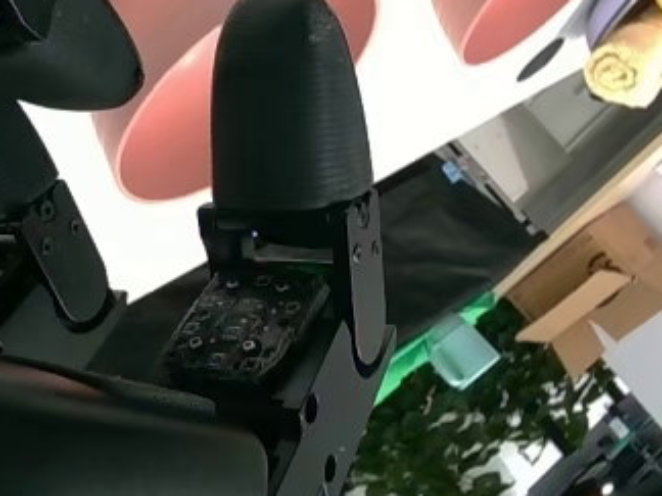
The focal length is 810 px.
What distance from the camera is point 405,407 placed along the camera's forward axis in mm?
3735

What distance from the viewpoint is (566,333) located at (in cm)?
232.1

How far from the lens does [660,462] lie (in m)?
4.79

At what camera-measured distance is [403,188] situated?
3.646 ft

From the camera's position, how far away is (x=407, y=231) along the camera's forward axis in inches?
44.02

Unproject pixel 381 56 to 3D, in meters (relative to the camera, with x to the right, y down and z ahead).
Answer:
(0.031, -0.123, 0.514)

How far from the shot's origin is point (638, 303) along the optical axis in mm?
2223

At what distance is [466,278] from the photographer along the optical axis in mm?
1151

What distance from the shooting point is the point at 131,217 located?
46.5 cm

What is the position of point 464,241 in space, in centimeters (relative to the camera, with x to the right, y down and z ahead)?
(18.6, -0.9, 114.5)

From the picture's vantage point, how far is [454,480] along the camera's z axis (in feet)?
12.47

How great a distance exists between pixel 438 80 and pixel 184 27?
15.61 inches

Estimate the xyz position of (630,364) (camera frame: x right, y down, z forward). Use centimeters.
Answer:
(90.5, 35.3, 249.5)
